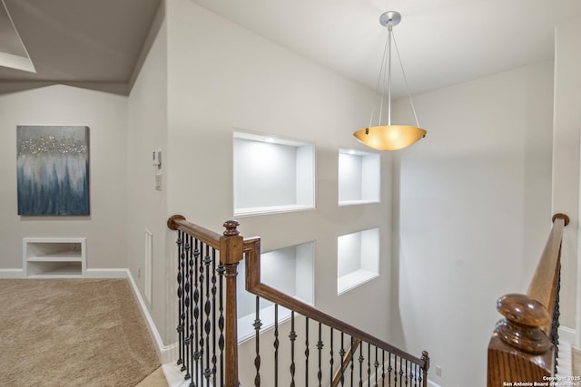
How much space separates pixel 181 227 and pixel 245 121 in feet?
3.77

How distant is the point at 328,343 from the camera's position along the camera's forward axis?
311 centimetres

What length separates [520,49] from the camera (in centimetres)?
269

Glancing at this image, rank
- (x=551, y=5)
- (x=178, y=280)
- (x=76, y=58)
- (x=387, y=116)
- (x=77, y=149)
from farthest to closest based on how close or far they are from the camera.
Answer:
(x=387, y=116) → (x=77, y=149) → (x=76, y=58) → (x=551, y=5) → (x=178, y=280)

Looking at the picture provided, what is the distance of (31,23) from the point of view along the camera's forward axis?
2.20m

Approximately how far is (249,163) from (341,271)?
232 cm

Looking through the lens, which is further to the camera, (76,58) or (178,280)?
(76,58)

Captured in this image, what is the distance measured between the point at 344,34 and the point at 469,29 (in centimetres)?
115

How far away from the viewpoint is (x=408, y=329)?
13.4 feet

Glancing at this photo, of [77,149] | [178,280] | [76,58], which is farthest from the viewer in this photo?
[77,149]

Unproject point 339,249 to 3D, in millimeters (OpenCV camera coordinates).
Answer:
(764, 885, 3990)

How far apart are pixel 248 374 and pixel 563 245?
304 centimetres

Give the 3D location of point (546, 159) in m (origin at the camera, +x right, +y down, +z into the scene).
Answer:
(2.95, -0.40, 2.92)

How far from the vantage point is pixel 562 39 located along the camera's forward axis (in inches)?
88.5

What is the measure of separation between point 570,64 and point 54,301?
5.47 metres

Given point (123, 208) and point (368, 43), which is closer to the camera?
point (368, 43)

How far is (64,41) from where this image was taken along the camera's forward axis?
247cm

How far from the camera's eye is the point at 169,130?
1.86 meters

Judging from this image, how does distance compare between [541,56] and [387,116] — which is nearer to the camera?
[541,56]

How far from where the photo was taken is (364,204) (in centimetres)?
371

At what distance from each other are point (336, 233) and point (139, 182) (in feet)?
7.81

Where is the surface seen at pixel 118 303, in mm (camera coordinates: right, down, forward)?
(-1821, 1162, 2686)

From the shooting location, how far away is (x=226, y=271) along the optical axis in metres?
1.09
